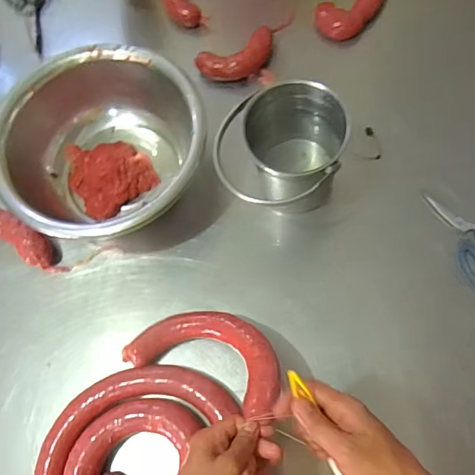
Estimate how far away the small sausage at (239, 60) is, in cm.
71.5
